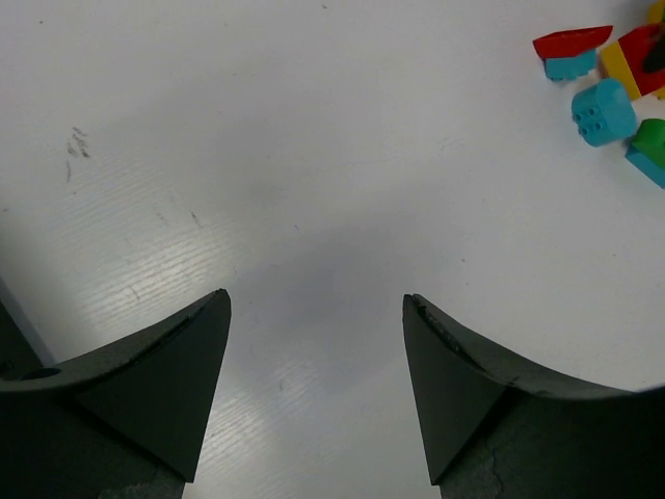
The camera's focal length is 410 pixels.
Q: what depth is the spot at pixel x=536, y=115 at
A: 16.5 in
Q: Is the spot at pixel x=664, y=274 farther from the camera than the spot at pixel x=102, y=440? Answer yes or no.
A: yes
Q: From the camera's point of view, is the spot at pixel x=413, y=410 more than 7 in away? Answer yes or no.
A: yes
